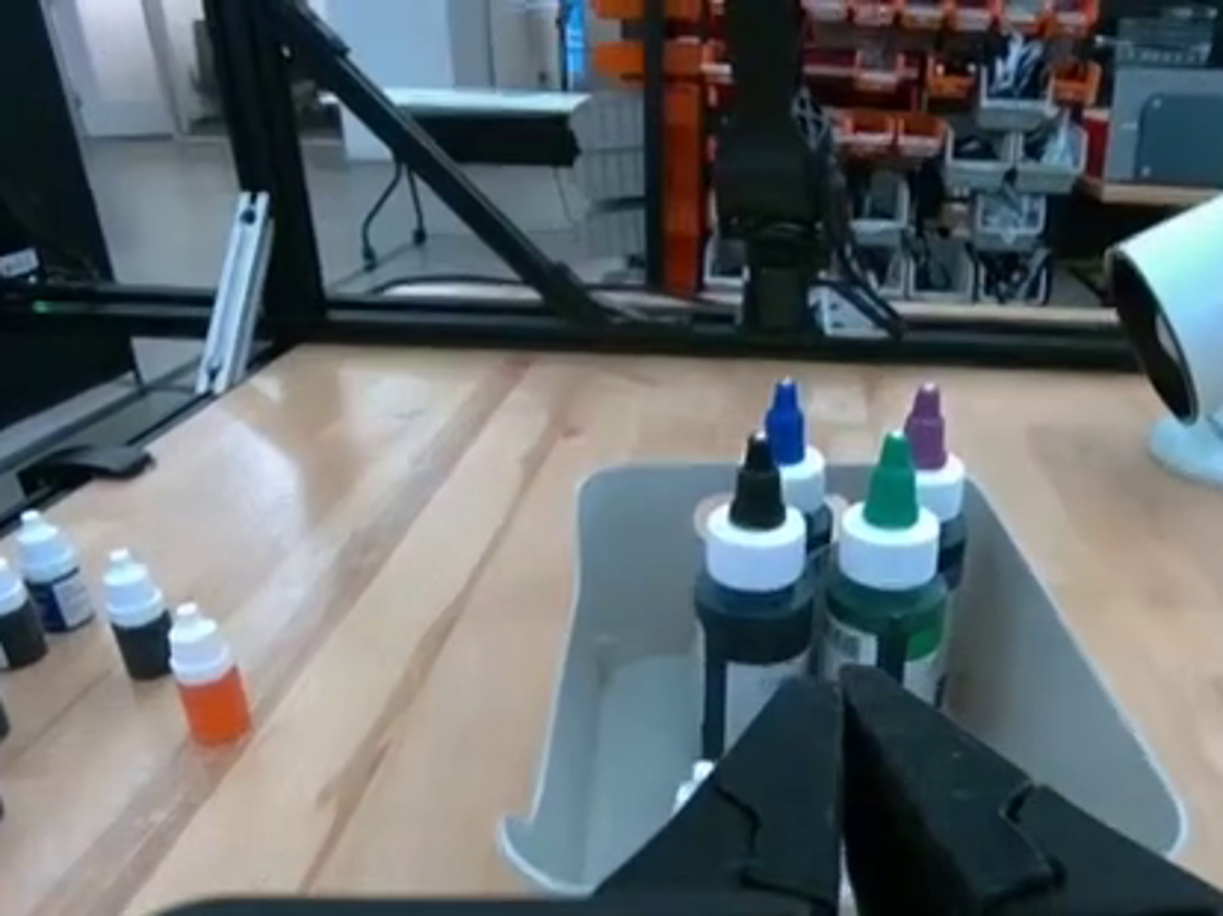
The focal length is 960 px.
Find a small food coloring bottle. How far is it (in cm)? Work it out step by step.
Pixel: (51, 571)
Edge pixels: (32, 513), (71, 631)
Span in pixels = sqrt((71 - 32)^2 + (631 - 513)^2) = 124 px
Actual span: about 4.8 cm
Distance = focal length * actual span / span in pixels = 960 * 4.8 / 124 = 37.2 cm
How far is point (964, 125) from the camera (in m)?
2.075
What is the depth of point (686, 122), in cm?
243.3
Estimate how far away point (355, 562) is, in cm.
43.4
